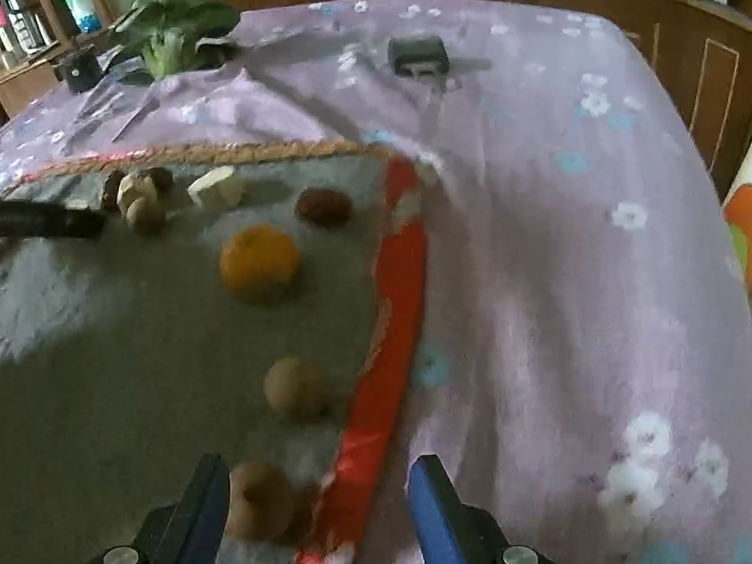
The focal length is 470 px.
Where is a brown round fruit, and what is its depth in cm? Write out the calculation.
Location: (326, 207)
Edges: (296, 202), (350, 212)
Span in the image = √((350 - 296)² + (212 - 202)²) = 55 px
True span ≈ 2.7 cm
Depth = focal length · true span / span in the image = 470 · 2.7 / 55 = 23.1 cm
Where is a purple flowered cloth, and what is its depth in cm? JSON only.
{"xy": [585, 390], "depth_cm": 15.0}
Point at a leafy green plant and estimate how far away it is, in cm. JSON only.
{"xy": [169, 28], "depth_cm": 39.4}
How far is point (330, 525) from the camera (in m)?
0.139
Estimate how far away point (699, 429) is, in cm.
12.5
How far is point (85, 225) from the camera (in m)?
0.259
